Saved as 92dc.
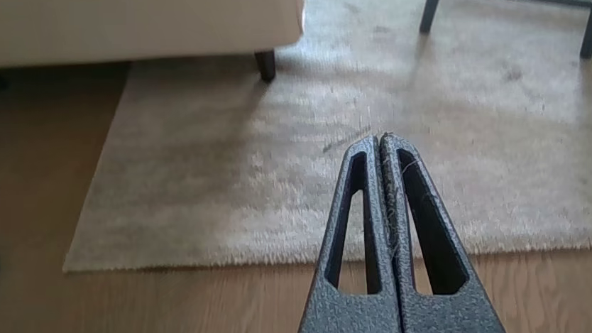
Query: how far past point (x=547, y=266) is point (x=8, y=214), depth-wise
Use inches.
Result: 9.0 inches
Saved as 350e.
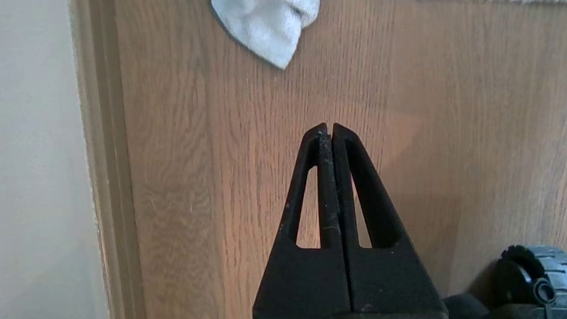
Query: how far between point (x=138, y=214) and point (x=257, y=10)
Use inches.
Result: 13.8 inches
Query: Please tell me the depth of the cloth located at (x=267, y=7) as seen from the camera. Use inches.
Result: 16.9 inches
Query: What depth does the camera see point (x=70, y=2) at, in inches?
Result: 16.3 inches
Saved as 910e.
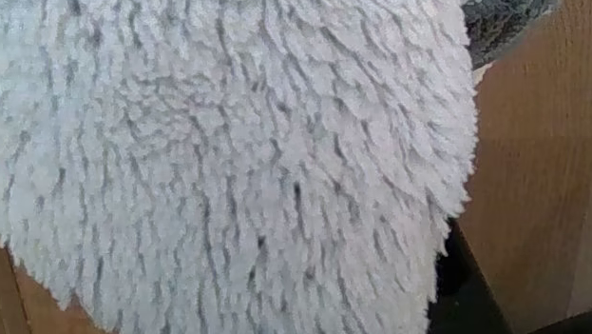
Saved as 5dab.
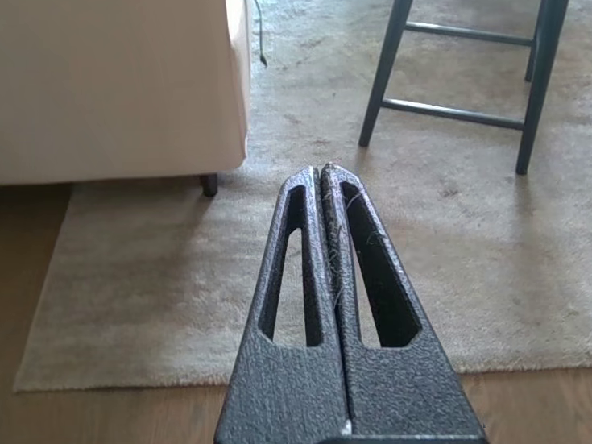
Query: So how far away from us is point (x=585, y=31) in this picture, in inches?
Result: 61.3 inches
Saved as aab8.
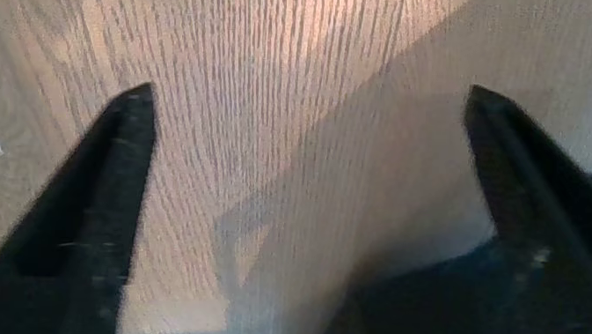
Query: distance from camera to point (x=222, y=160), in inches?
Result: 17.3 inches
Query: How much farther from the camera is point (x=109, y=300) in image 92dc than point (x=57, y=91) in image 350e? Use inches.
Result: 16.0 inches
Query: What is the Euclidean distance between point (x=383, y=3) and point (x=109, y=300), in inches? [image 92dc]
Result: 36.3 inches
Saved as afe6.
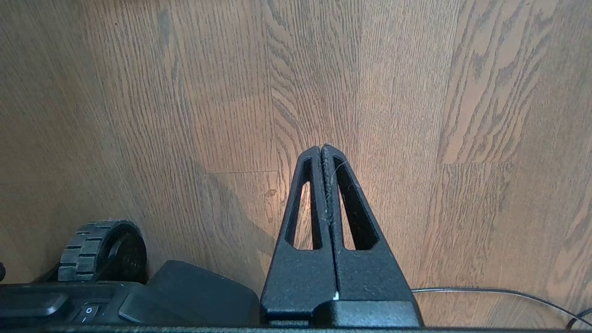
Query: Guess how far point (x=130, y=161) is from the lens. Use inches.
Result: 18.8 inches
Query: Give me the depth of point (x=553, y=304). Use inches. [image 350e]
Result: 15.6 inches
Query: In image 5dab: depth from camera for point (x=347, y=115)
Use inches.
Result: 53.6 inches
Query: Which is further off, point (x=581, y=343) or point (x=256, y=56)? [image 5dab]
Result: Point (x=256, y=56)
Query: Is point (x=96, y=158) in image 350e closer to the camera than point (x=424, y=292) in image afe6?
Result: Yes
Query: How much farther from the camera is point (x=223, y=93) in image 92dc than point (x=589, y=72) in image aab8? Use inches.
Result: 25.3 inches
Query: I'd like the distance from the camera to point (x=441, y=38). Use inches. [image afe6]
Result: 15.3 inches
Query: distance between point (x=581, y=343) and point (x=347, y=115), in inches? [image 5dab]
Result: 29.4 inches
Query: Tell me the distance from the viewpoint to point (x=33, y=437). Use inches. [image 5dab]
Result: 35.2 inches
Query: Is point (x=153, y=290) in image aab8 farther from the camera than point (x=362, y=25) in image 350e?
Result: Yes
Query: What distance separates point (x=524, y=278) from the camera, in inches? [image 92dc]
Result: 28.2 inches
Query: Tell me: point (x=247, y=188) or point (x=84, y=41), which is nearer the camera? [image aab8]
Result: Point (x=84, y=41)
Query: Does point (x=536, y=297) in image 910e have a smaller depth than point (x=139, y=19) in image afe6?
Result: No
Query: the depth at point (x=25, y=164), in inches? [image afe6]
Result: 19.0 inches
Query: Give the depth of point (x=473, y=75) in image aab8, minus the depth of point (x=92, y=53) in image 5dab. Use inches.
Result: -16.5 inches
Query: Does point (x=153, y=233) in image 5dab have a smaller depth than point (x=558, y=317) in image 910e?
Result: No
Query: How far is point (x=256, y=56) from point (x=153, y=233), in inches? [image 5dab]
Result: 26.8 inches
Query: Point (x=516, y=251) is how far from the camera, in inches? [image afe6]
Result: 20.9 inches
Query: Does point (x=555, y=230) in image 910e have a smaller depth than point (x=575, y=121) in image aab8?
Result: No
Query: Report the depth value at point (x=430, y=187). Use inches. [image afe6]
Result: 18.8 inches
